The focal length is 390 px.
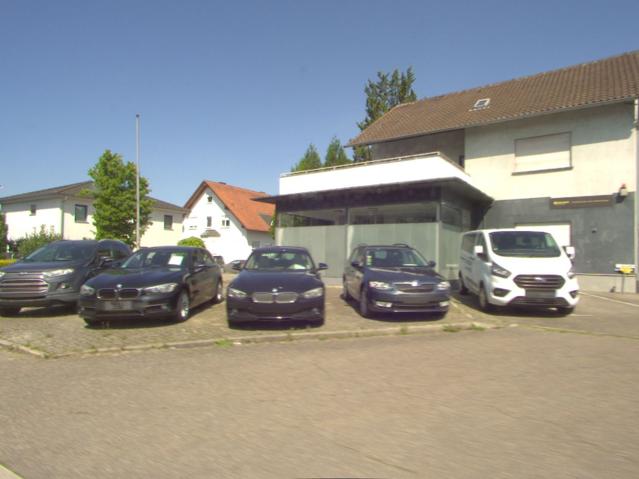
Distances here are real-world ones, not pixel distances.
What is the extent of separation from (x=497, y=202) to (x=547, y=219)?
1.99 m

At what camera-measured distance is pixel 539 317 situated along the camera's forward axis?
27.9 feet

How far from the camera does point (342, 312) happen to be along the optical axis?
879 centimetres

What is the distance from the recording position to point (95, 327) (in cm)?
719

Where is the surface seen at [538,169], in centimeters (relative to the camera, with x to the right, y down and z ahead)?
(858, -263, 1502)

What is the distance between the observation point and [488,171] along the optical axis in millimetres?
16046

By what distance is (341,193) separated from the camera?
15.0 meters

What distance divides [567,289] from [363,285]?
14.0 ft

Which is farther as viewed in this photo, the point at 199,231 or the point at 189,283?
the point at 199,231

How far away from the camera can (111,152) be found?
1691cm

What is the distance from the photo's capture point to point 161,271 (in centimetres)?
755

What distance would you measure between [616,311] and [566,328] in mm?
3355

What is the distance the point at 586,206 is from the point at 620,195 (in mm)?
1085

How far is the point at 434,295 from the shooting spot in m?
7.26

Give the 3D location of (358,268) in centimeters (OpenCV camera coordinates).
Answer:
(90, 62, 879)

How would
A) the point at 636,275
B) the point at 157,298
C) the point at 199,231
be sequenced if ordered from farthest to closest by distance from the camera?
1. the point at 199,231
2. the point at 636,275
3. the point at 157,298

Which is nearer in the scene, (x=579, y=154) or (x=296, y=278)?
(x=296, y=278)

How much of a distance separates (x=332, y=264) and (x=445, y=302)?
8.66 m

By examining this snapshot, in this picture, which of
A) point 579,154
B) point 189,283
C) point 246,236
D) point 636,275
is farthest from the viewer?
point 246,236

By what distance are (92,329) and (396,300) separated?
213 inches

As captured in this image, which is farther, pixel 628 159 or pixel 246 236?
pixel 246 236

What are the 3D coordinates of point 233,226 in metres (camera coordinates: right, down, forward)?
(-9.79, -1.40, 45.47)

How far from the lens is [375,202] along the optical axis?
48.0 ft
